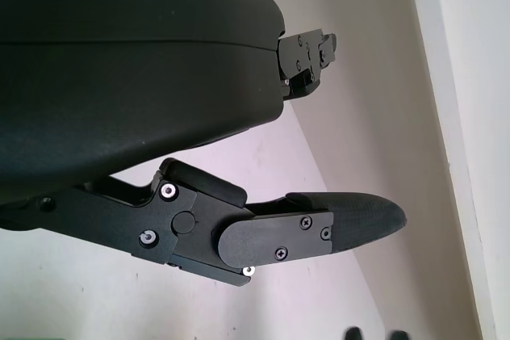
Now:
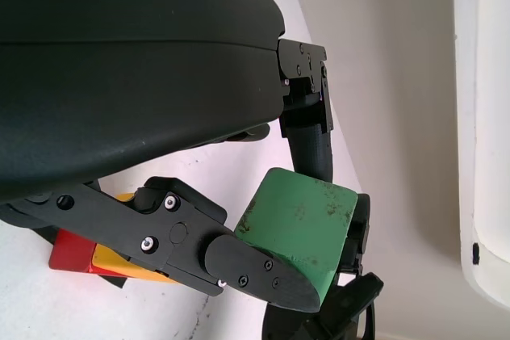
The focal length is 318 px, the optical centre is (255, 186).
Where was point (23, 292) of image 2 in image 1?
out of view
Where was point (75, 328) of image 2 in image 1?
out of view
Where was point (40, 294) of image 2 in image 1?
out of view
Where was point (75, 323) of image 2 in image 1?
out of view
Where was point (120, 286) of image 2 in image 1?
out of view
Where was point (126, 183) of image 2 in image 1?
out of view
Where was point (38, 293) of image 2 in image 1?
out of view
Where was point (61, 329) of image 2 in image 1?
out of view
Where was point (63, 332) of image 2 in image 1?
out of view
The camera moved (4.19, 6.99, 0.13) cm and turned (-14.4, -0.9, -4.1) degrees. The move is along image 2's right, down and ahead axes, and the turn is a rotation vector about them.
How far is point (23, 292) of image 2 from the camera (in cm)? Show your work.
In image 1: out of view, so can't triangulate
Depth by eye ≈ 20.2 cm
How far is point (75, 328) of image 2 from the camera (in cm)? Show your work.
In image 1: out of view, so can't triangulate
Depth by eye ≈ 23.1 cm
